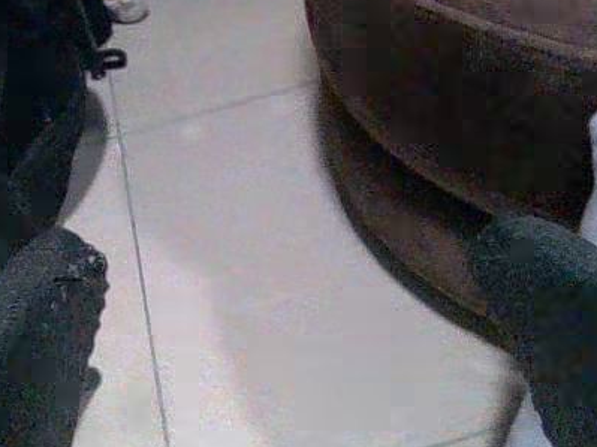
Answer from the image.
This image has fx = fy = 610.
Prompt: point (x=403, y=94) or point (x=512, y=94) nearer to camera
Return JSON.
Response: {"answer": "point (x=512, y=94)"}

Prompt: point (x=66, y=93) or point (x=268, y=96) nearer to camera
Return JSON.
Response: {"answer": "point (x=66, y=93)"}

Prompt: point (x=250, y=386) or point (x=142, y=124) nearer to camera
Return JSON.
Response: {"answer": "point (x=250, y=386)"}

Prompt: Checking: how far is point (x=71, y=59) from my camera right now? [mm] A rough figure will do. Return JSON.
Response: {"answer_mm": 811}

